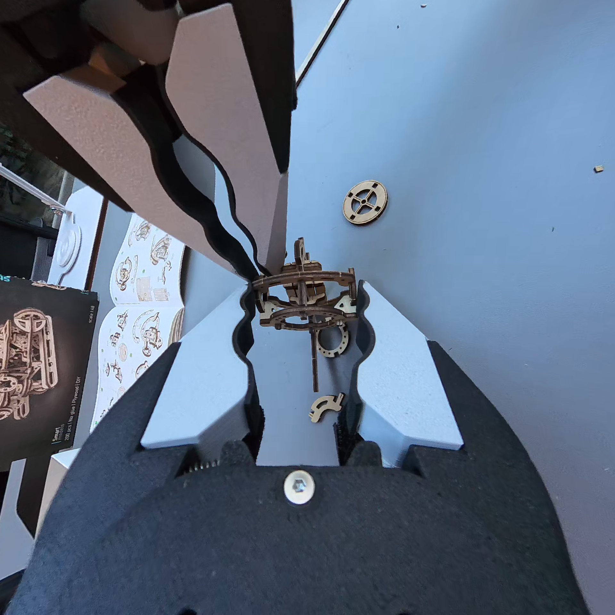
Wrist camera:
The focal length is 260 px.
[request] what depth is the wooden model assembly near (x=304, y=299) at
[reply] 12.5 centimeters
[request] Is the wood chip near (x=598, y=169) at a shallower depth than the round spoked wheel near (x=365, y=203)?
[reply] yes
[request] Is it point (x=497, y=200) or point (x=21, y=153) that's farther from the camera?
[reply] point (x=21, y=153)
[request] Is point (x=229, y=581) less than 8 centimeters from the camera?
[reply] yes
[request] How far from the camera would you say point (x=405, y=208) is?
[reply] 15.6 centimeters
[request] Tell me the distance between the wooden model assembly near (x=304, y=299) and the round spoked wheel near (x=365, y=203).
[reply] 8.6 centimeters
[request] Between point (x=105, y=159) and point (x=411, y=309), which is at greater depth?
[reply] point (x=411, y=309)
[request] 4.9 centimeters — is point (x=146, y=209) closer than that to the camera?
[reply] no
